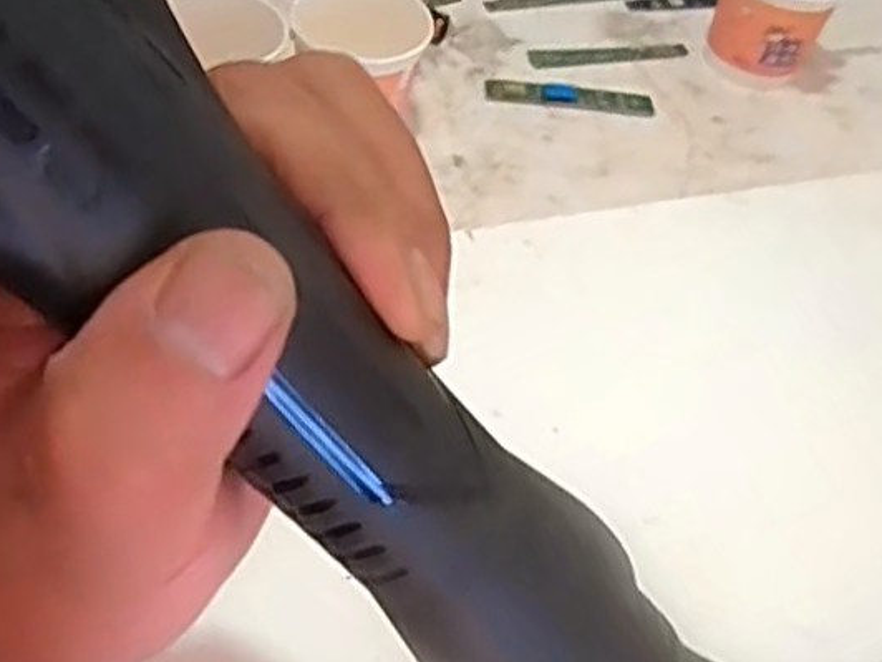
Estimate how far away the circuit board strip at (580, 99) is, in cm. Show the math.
Edge pixels: (484, 88), (654, 106)
Real size ≈ 9.7 cm
Size in pixels = sqrt((654 - 484)^2 + (106 - 88)^2) = 171 px
Focal length ≈ 1070 px
Depth = focal length * real size / size in pixels = 1070 * 9.7 / 171 = 60.7 cm
